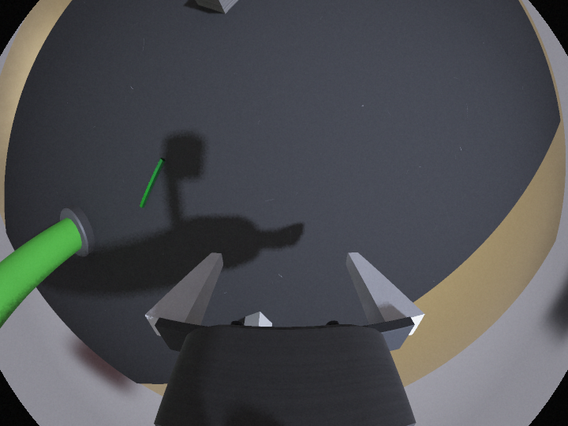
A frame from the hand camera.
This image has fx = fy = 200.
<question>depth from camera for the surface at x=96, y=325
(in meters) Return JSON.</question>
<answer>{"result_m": 0.323}</answer>
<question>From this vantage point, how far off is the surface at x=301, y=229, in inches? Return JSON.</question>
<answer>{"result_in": 8.7}</answer>
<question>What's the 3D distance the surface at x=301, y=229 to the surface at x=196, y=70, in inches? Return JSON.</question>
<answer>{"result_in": 8.2}</answer>
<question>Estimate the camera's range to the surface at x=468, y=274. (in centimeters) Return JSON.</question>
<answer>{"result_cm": 125.9}</answer>
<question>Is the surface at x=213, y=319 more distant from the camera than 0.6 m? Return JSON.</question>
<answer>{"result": false}</answer>
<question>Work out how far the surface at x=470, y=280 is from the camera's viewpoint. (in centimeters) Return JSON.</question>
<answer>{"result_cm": 129.5}</answer>
